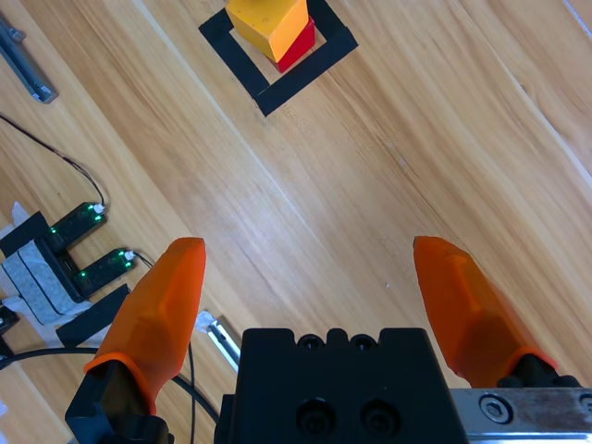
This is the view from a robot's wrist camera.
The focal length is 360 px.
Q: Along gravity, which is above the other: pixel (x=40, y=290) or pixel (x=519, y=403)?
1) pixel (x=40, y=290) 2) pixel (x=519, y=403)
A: 2
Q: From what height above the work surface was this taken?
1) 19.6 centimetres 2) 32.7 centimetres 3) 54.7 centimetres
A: 2
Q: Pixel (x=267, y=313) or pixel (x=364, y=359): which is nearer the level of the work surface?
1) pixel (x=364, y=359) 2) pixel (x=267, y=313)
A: 2
